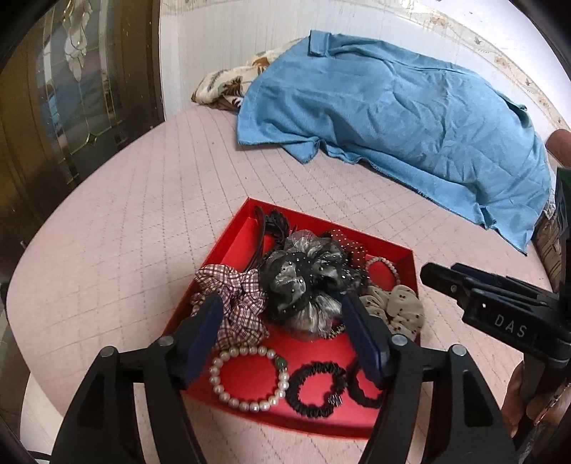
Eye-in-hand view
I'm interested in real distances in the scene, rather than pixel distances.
pixel (x=216, y=164) distance from pixel (x=300, y=372)	0.377 meters.
dist pixel (x=375, y=246) to pixel (x=458, y=236)	0.256 meters.
measured depth of pixel (x=375, y=246)	0.275 meters.
measured depth of pixel (x=216, y=164)	0.396 meters.
closest between pixel (x=125, y=302) and pixel (x=309, y=140)	Pixel (x=125, y=302).
depth of pixel (x=458, y=236)	0.352 meters.
